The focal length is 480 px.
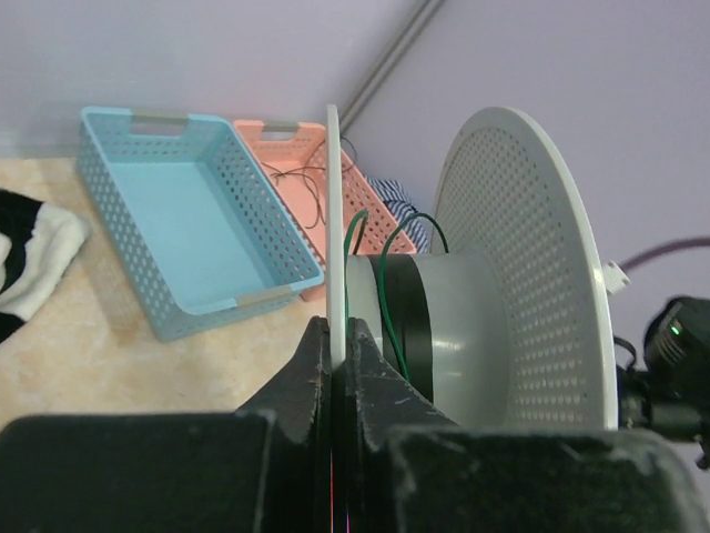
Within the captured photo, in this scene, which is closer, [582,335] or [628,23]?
[582,335]

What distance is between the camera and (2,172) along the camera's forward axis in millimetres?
530

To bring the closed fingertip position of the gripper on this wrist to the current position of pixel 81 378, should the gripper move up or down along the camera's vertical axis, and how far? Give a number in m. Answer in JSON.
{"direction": "down", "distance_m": 0.088}

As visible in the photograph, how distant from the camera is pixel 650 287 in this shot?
0.757 metres

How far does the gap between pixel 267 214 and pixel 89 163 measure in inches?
9.00

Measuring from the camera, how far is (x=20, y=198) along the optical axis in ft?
1.671

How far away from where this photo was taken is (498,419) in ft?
0.532

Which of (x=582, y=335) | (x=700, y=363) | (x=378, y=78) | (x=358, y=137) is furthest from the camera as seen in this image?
(x=358, y=137)

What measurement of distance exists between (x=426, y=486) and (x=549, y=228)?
0.388ft

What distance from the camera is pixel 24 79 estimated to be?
52.3cm

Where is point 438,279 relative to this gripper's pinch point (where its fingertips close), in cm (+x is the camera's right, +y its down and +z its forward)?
(3.4, -1.5, 2.4)

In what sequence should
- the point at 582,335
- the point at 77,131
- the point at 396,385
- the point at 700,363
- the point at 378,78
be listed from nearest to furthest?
the point at 396,385 → the point at 582,335 → the point at 700,363 → the point at 77,131 → the point at 378,78

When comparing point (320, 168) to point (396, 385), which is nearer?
point (396, 385)

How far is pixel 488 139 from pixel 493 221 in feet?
0.099

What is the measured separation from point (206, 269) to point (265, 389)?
1.818 ft

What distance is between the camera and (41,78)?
0.534 metres

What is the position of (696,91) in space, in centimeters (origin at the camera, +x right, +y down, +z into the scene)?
(47.3, -24.3, 67.3)

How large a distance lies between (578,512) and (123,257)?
0.580 m

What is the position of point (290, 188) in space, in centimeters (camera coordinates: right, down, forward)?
(-11.3, -13.5, 82.7)

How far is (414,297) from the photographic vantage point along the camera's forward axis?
6.66 inches

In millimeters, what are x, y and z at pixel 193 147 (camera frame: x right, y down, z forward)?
(-237, -174, 693)

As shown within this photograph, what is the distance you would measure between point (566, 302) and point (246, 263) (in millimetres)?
575

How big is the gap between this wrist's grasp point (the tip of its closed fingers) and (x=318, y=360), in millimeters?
44

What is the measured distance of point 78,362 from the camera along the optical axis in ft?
1.507

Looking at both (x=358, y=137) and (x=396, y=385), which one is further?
(x=358, y=137)

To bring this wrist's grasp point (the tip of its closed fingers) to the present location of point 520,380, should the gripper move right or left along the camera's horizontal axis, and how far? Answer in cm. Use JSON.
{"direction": "right", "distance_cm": 5.7}

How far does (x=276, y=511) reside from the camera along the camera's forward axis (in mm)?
38
